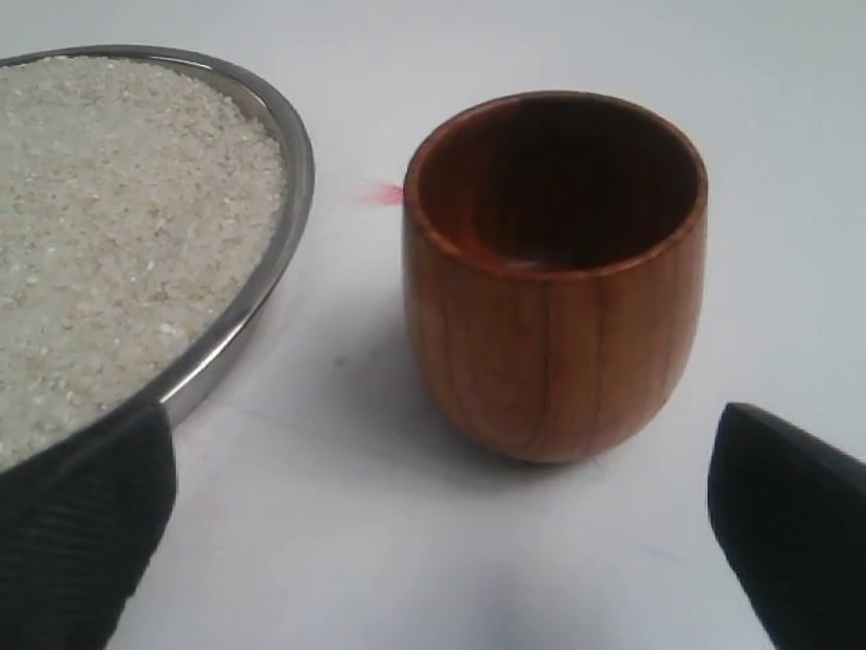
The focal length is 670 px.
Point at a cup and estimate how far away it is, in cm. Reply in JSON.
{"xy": [555, 278], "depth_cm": 12.5}
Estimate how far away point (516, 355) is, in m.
0.138
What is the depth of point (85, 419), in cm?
16.9
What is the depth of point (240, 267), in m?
0.205
